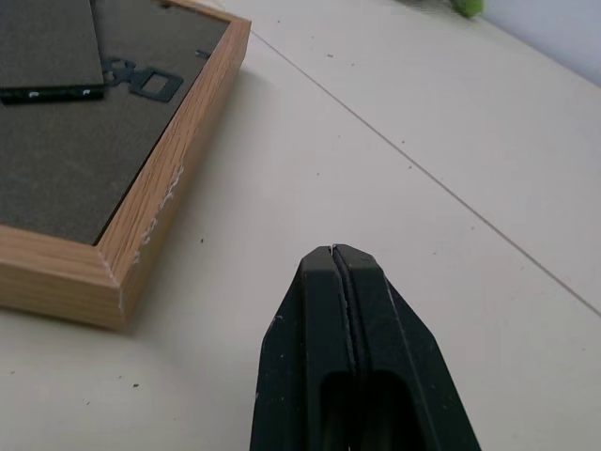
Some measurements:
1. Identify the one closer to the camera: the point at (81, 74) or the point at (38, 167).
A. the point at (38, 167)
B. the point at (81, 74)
A.
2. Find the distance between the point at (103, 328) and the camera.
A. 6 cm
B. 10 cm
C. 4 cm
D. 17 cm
B.
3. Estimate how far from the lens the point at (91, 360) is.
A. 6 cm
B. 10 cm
B.
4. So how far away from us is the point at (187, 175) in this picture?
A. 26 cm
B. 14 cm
B.
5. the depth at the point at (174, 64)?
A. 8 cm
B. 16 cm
B.
